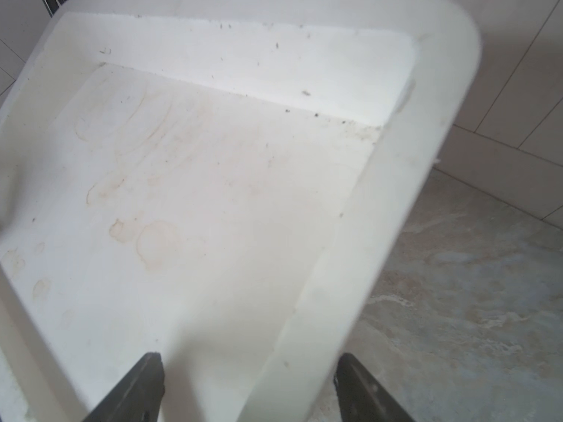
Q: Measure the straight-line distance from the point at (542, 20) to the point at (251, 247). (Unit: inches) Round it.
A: 10 in.
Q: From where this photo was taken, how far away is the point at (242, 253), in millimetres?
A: 104 mm.
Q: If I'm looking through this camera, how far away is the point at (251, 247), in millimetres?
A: 103 mm.
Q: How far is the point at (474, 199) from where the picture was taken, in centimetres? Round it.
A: 34 cm.
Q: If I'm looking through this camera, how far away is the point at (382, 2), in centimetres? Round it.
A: 9 cm.
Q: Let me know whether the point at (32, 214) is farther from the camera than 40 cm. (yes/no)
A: No.
